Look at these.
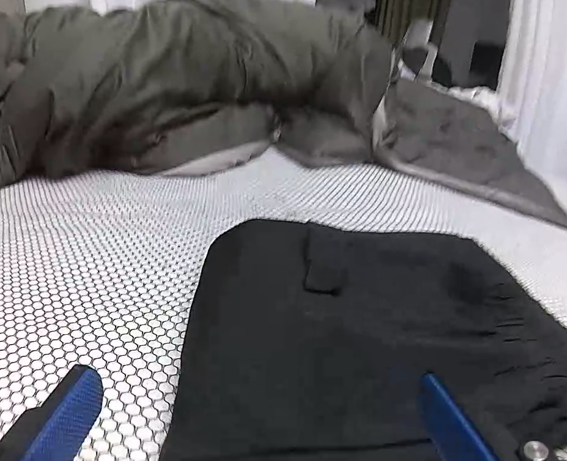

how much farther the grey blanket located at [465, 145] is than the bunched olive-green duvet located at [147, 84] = 0.38 meters
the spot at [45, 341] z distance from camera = 0.22 meters
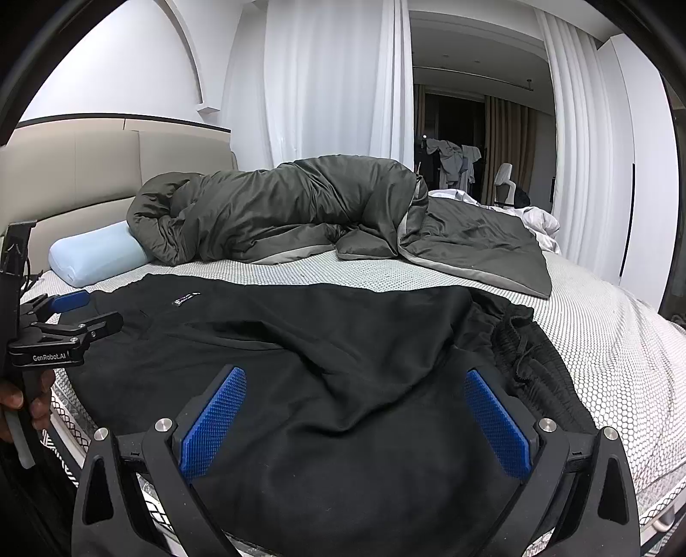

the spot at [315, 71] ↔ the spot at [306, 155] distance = 0.73 meters
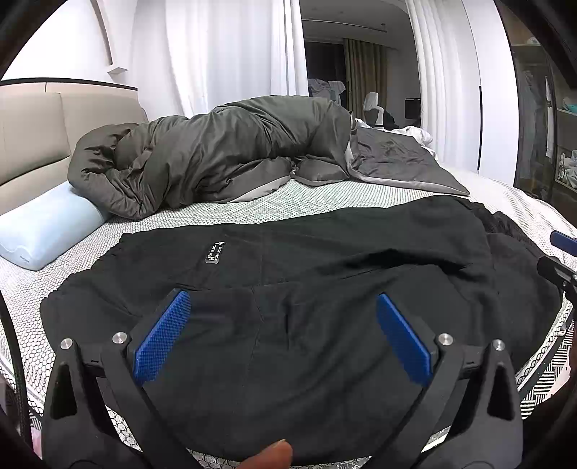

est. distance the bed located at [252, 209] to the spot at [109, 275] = 0.43 meters
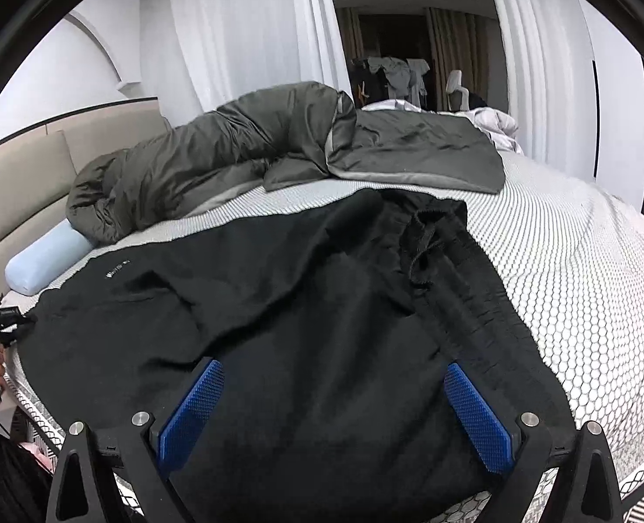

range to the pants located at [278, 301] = 0.22 meters
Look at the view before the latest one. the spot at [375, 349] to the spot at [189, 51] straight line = 2.33 meters
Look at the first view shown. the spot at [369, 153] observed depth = 0.80 meters
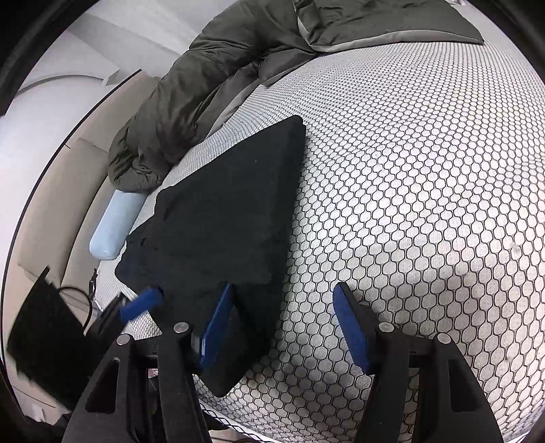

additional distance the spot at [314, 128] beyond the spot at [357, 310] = 0.16 meters
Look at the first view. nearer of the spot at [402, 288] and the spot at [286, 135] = the spot at [402, 288]
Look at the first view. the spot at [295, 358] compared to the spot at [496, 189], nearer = the spot at [295, 358]
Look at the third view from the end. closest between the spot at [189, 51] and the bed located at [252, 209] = the bed located at [252, 209]
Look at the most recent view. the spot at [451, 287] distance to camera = 0.10 meters
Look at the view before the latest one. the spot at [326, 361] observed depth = 0.16 meters
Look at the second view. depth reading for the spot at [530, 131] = 2.76 meters
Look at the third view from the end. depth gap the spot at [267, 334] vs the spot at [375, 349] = 0.03 meters
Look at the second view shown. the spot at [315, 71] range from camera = 1.47 meters
